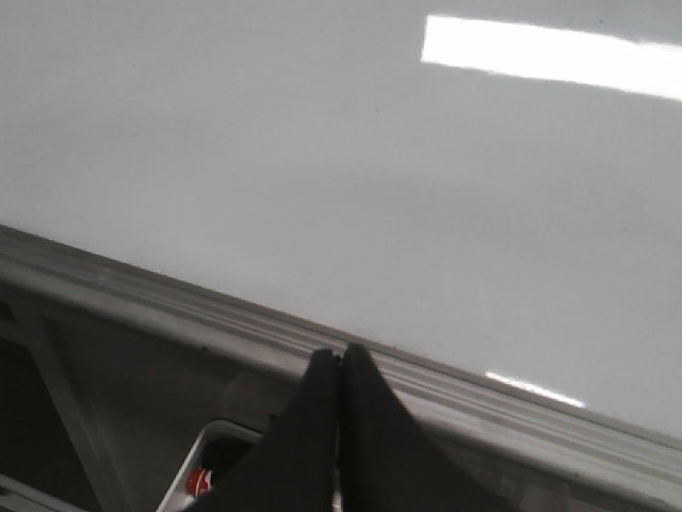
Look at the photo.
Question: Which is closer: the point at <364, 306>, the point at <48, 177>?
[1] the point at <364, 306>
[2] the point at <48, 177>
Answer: [1] the point at <364, 306>

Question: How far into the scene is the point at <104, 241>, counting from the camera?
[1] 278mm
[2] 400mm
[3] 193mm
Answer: [3] 193mm

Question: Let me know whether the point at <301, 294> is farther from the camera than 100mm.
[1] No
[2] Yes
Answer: [2] Yes

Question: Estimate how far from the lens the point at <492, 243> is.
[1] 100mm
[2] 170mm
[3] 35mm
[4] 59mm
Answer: [2] 170mm

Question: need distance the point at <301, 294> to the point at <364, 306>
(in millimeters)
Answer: 22mm

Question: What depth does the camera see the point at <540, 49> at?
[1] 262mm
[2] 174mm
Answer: [2] 174mm

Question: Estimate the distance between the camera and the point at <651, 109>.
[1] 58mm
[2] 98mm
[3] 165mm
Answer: [3] 165mm

